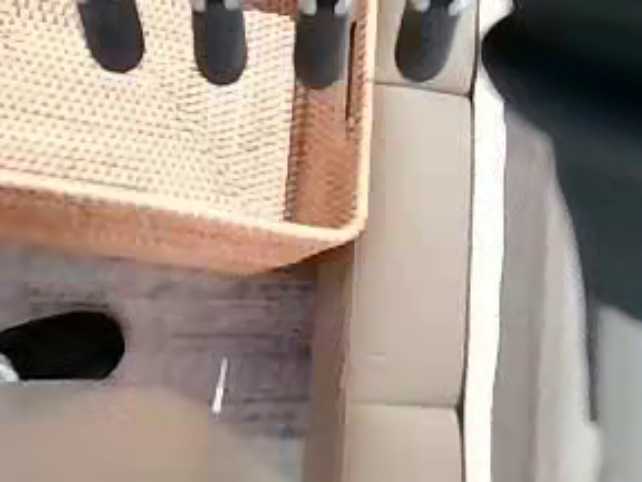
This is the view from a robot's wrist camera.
Looking through the camera, the spot at pixel <1, 300> is about sixty-two centimetres away.
As far as I can tell, the spot at pixel <101, 230> is fifty centimetres from the camera.
Comparing the spot at pixel <137, 340> with the spot at pixel <404, 391>, the object at greater depth is the spot at pixel <137, 340>.
The camera sees the spot at pixel <409, 436> at a depth of forty-eight centimetres.
From the lens, the spot at pixel <451, 114> is about fifty-seven centimetres away.
